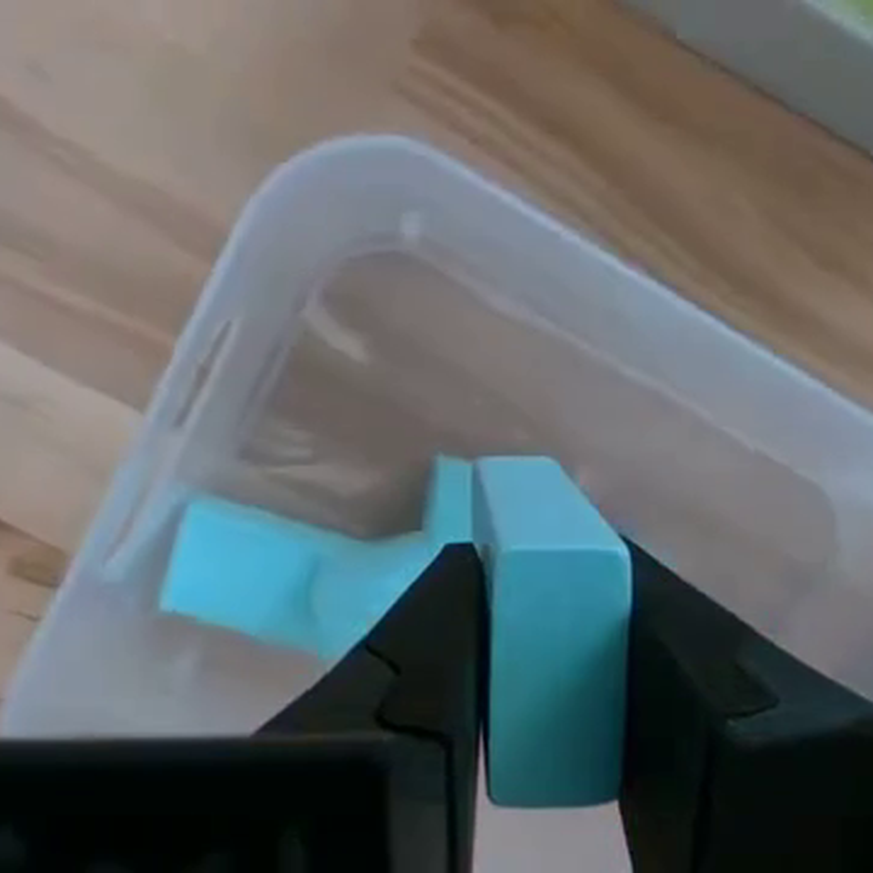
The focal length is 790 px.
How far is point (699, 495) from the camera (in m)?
0.23
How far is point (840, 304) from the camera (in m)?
0.23
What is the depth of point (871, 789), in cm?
4.1
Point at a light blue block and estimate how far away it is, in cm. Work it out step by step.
Location: (554, 554)
Edges: (489, 635), (627, 627)
Apparent span = sqrt((627 - 489)**2 + (635 - 627)**2) = 138 px
Actual span ~ 1.4 cm
Distance from the camera = focal length * actual span / apparent span = 790 * 1.4 / 138 = 8.0 cm
